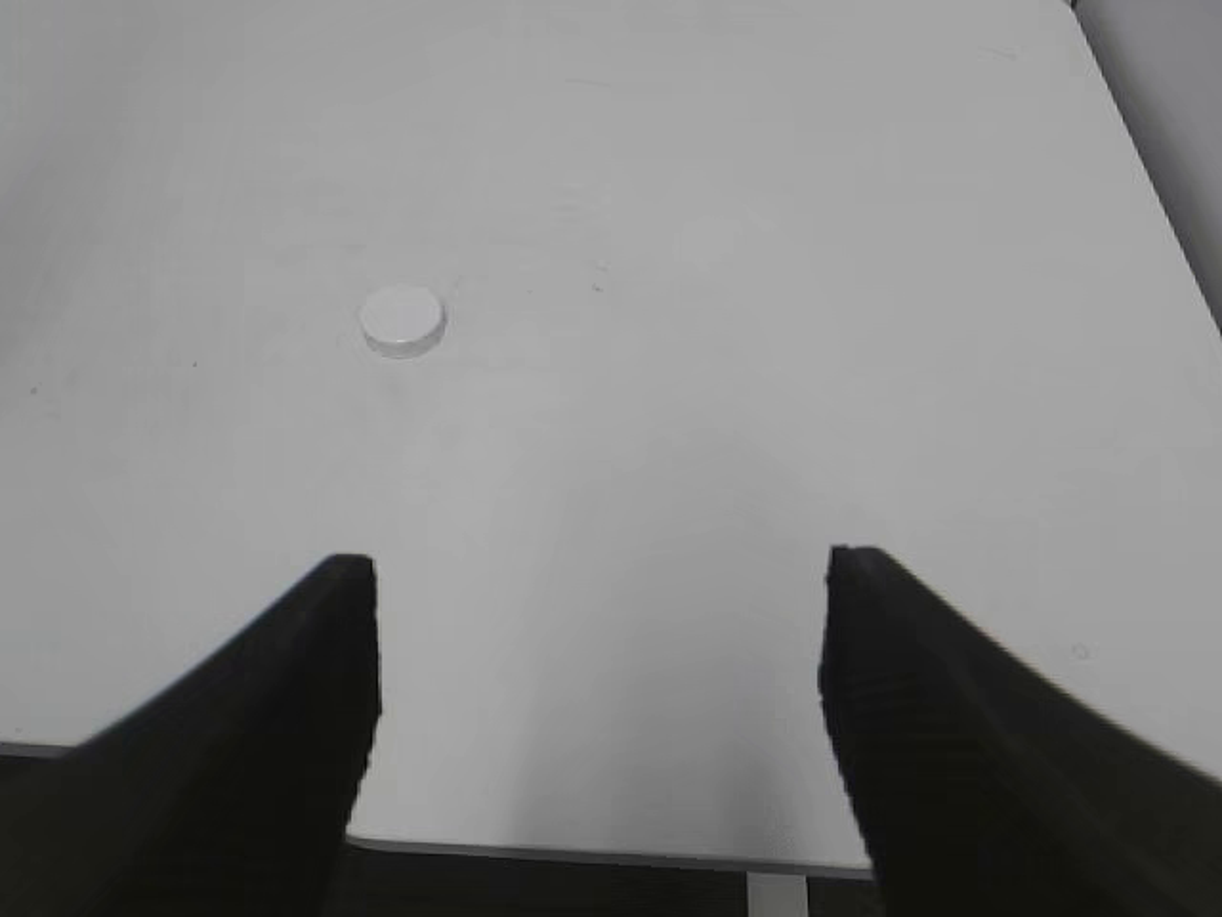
Q: Planning a pinch grasp: is the white cap narrower than the 0.08 metres finger gap? Yes or no?
A: Yes.
Q: the depth at the white cap?
A: 0.444 metres.
